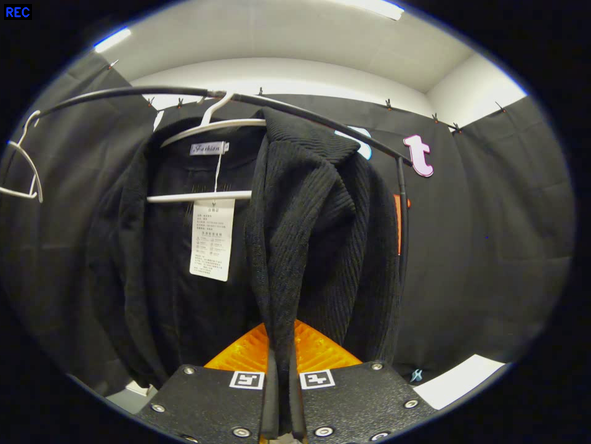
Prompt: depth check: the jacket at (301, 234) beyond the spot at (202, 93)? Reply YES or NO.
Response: NO.

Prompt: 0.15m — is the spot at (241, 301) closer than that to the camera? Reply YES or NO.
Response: NO.

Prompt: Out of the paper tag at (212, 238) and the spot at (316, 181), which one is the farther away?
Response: My answer is the paper tag at (212, 238).

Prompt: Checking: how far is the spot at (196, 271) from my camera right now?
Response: 0.191m from the camera.

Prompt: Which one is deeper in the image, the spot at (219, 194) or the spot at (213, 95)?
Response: The spot at (213, 95) is more distant.

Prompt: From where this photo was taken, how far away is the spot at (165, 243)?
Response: Looks like 0.198m.

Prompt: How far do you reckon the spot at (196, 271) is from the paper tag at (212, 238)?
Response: I'd say 0.048m.

